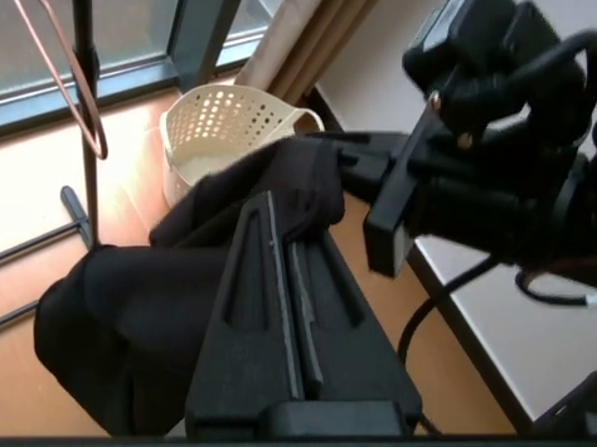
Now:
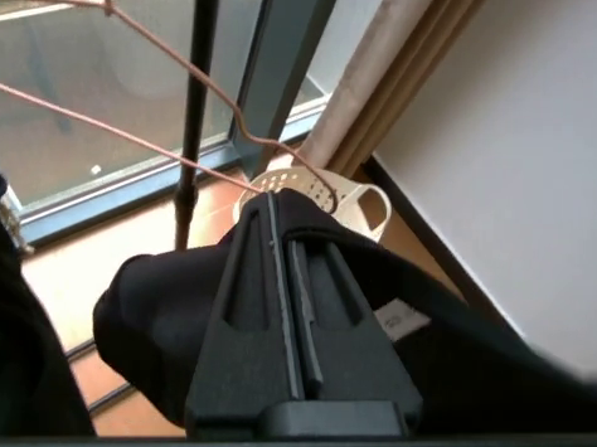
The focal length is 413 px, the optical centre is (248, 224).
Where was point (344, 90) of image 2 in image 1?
[289, 5]
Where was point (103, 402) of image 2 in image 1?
[17, 315]
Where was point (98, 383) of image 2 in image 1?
[12, 297]
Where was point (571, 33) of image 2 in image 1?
out of view
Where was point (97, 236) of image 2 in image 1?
[15, 145]
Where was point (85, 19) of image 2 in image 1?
out of view
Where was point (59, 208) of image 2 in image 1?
out of view
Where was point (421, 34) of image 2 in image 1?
out of view
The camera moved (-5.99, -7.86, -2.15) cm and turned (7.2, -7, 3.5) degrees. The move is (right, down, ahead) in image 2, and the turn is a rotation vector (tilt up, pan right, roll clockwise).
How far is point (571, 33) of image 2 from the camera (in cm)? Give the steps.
In image 1: out of view, so can't triangulate
Depth by eye ~ 94.9 cm
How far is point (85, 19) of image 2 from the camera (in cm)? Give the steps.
In image 1: out of view, so can't triangulate
Depth by eye ~ 85.3 cm
